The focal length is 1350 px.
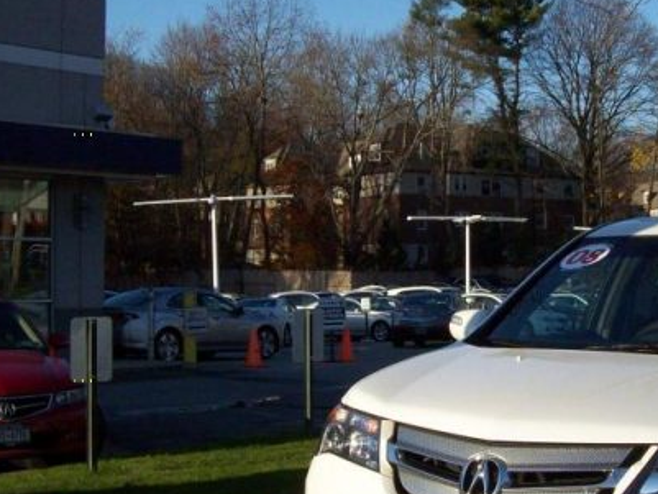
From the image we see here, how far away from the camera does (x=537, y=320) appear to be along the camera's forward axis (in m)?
5.91

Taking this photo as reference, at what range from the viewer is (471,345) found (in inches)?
229

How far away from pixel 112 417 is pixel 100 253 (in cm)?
976

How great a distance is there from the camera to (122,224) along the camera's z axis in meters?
68.2

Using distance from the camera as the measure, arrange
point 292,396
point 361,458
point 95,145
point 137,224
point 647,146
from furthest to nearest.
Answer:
point 137,224 > point 647,146 > point 95,145 > point 292,396 > point 361,458

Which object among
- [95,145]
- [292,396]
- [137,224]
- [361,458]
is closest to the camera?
[361,458]

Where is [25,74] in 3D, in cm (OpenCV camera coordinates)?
(-543, -308, 2465)

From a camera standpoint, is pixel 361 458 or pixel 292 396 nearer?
pixel 361 458

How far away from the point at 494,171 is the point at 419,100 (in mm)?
10085

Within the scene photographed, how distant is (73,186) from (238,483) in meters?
15.2

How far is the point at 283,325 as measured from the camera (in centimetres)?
3076

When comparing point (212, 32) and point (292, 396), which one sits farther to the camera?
point (212, 32)

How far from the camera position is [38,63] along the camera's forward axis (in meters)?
24.8

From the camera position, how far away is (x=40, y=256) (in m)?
24.0

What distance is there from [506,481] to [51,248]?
67.1 feet

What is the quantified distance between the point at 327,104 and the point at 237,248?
399 inches

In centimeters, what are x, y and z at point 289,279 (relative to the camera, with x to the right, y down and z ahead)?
(-211, 177, 7271)

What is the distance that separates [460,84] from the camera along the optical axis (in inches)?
2802

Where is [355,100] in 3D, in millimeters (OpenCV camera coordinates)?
(1382, -7595, 70609)

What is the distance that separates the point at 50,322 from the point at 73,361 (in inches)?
547

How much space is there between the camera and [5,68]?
24258 millimetres

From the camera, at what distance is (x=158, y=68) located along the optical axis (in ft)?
215

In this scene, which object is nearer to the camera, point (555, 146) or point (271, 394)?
point (271, 394)
